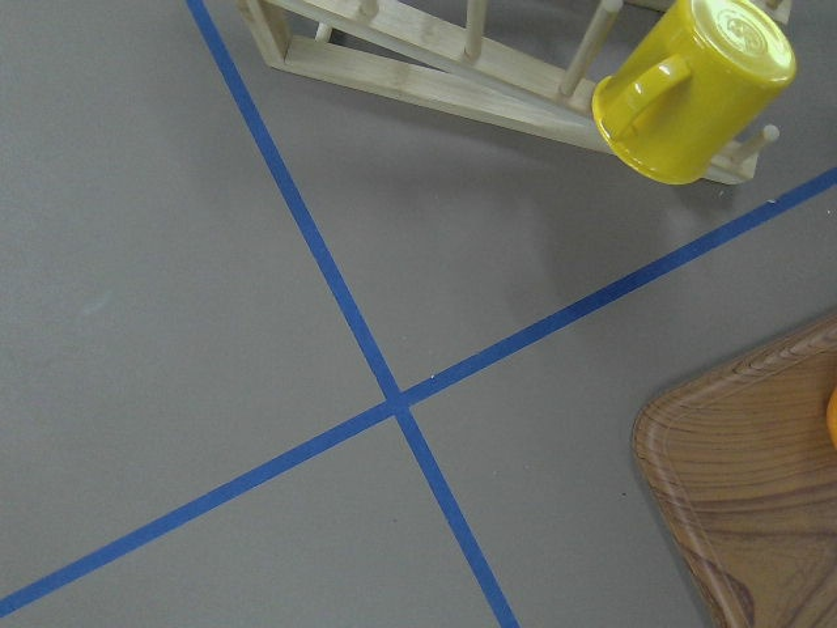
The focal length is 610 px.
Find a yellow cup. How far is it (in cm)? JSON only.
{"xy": [693, 85], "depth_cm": 27.8}
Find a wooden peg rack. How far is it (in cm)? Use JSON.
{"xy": [432, 85], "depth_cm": 37.5}
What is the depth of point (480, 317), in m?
0.378
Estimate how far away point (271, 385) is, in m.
0.378
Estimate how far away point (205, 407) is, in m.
0.377
